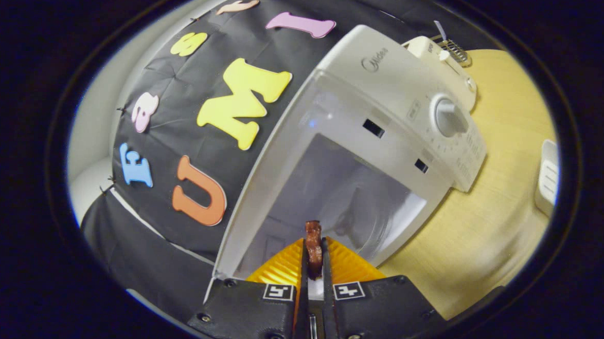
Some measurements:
Q1. The surface at (245,156) and the surface at (338,264): which is further from the camera?
A) the surface at (338,264)
B) the surface at (245,156)
A1. B)

Q2. Find the real distance, not the image one, between the surface at (245,156) and the surface at (399,272).
A) 0.404 metres
B) 0.887 metres
C) 0.599 metres
D) 1.315 metres
A2. C)

Q3. between the surface at (399,272) and the surface at (195,222) which is further from camera
A) the surface at (399,272)
B) the surface at (195,222)
A3. B)

Q4. What's the depth to the surface at (226,168)?
A) 0.406 metres
B) 0.596 metres
A4. B)

Q5. What's the z-distance of the surface at (333,78) from the camera?
A) 0.165 metres
B) 0.265 metres
C) 0.064 metres
D) 0.103 metres
A5. D)

